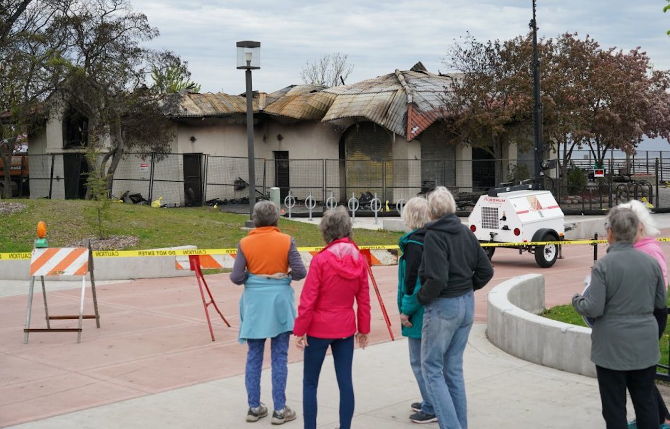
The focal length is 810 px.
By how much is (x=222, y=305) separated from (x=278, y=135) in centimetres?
2578

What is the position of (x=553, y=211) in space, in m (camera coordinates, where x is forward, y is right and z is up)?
(16.81, 4.51, 0.07)

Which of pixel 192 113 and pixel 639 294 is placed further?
pixel 192 113

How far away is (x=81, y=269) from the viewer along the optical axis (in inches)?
373

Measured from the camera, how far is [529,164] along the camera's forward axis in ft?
119

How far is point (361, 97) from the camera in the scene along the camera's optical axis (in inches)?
1371

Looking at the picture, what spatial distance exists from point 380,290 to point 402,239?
751 cm

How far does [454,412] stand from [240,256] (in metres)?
2.06

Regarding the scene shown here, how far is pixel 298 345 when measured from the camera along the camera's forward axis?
218 inches

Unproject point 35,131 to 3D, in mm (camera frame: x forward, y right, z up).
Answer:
(36031, -13258, 3672)

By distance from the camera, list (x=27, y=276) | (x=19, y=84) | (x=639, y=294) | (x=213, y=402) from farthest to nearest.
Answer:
(x=19, y=84), (x=27, y=276), (x=213, y=402), (x=639, y=294)

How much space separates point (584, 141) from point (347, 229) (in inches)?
1594

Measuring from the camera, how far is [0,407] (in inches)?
266

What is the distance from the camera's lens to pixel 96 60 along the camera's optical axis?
28.6m

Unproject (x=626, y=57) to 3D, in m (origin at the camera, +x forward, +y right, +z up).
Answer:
(47.28, 16.96, 9.12)

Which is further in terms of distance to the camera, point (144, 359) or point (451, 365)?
point (144, 359)

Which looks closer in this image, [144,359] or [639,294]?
[639,294]

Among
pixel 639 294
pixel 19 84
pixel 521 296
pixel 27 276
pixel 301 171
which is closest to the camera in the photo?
pixel 639 294

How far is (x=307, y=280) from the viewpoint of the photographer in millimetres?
5555

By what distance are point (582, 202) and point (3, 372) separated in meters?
27.2

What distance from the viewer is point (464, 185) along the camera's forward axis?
34688 millimetres

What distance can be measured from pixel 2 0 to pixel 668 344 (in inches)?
773

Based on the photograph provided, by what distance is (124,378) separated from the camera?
768cm
